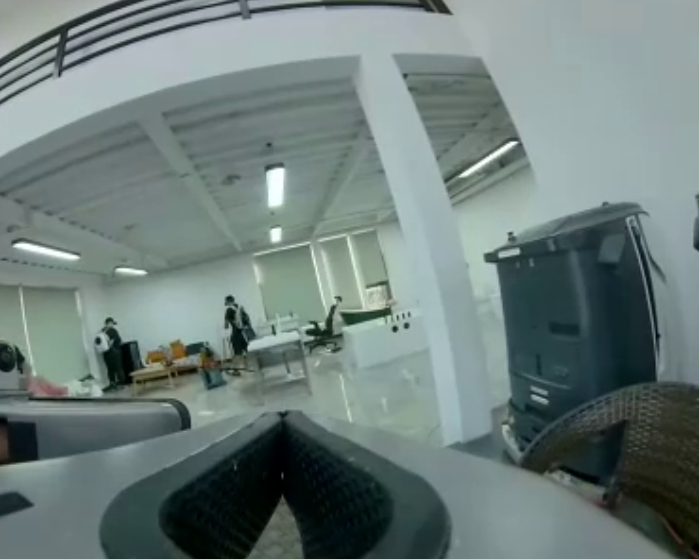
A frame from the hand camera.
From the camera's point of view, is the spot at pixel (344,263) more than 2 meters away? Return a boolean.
true
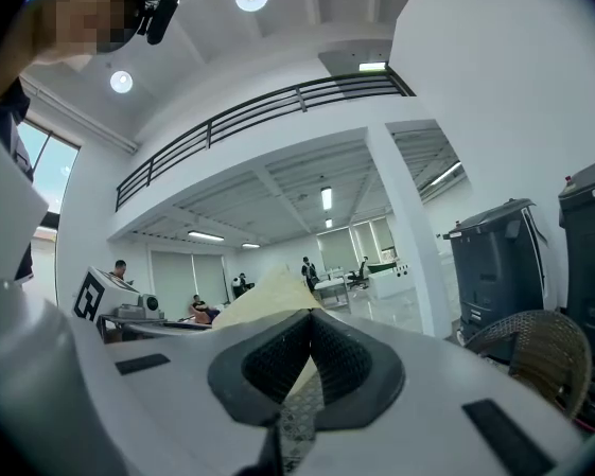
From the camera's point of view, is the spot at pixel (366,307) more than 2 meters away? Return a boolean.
true
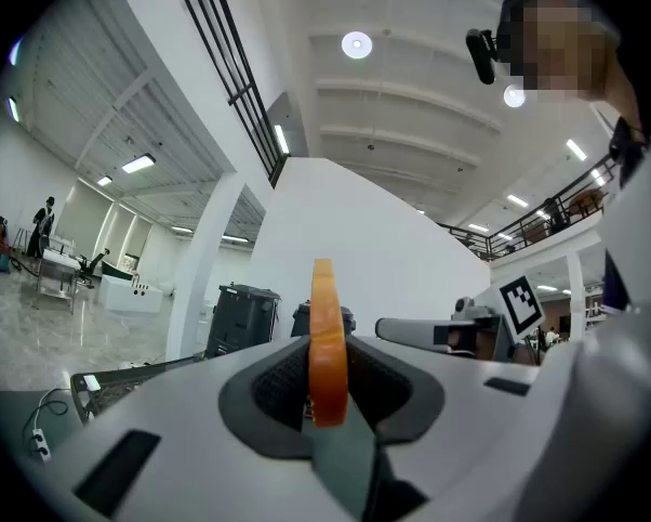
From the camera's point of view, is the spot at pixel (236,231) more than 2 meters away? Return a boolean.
true
